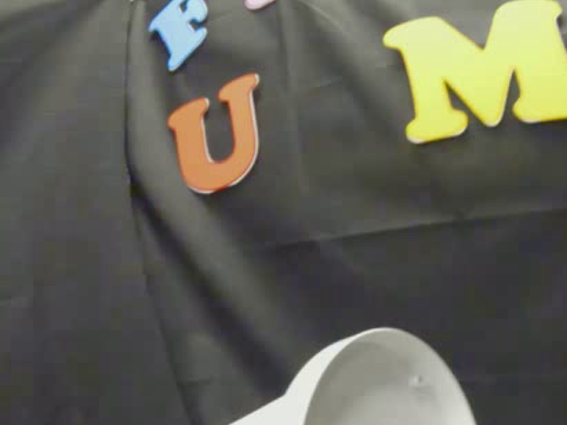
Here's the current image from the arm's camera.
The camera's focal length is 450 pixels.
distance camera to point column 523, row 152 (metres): 0.8
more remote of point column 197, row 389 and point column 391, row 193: point column 197, row 389
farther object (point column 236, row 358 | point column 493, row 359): point column 236, row 358
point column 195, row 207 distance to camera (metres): 1.4
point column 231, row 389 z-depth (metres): 1.3
